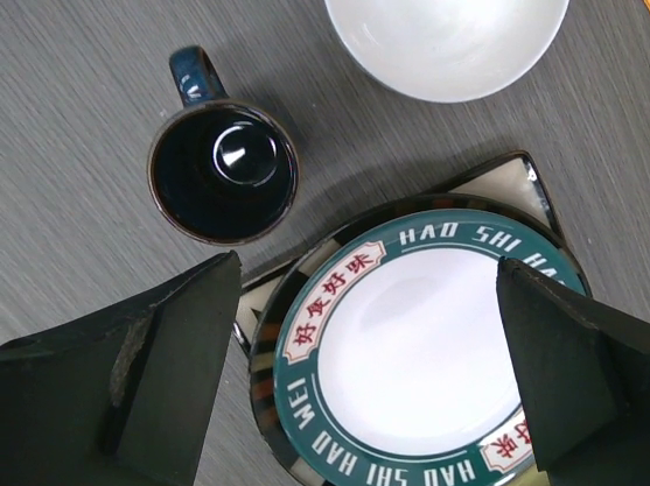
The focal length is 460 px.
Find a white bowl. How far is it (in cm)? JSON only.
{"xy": [447, 6], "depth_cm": 25.5}
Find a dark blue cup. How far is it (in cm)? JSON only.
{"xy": [222, 171], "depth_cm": 24.6}
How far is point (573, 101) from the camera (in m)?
0.294
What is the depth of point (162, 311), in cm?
9.5
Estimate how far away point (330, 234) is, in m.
0.252
